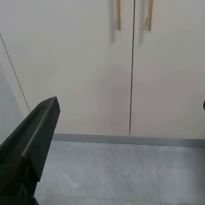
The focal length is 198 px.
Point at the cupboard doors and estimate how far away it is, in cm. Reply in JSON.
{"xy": [128, 60], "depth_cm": 63.3}
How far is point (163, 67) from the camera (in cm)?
64.2
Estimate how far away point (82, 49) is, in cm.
61.4
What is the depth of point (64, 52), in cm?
62.1
